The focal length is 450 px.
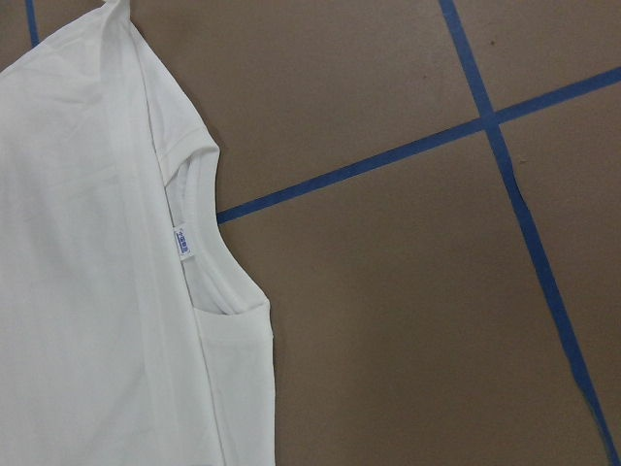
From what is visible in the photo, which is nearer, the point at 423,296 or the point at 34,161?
the point at 423,296

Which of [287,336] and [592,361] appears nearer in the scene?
[592,361]

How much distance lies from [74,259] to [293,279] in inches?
8.47

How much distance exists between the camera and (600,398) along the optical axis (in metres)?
0.295

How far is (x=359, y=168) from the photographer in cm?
36.0

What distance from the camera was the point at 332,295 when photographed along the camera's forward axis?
35.4 cm

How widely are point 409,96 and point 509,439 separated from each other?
26.0 centimetres

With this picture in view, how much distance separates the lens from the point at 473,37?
1.137ft

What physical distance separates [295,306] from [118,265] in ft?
0.557

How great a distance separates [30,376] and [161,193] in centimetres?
21.7

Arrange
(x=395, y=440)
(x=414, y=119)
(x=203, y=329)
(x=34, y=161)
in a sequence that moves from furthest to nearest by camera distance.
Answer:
1. (x=34, y=161)
2. (x=203, y=329)
3. (x=414, y=119)
4. (x=395, y=440)

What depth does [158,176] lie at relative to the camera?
40.5 cm

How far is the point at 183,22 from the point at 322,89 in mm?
160

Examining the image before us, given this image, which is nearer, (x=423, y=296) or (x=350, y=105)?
(x=423, y=296)

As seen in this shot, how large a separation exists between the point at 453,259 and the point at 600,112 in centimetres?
14.5

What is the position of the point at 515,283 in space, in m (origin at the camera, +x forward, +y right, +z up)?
(0.318, 0.145, -0.037)

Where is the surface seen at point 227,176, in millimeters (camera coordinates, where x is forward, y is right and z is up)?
(392, -74, 48)

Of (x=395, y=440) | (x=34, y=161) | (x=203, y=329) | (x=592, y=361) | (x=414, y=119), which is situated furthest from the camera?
(x=34, y=161)

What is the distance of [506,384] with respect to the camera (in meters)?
0.312

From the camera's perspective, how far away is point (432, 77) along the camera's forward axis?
0.352m

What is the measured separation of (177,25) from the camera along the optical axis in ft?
1.400

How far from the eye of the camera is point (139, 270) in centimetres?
39.9

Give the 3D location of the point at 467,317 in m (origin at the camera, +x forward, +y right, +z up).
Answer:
(0.324, 0.112, -0.062)
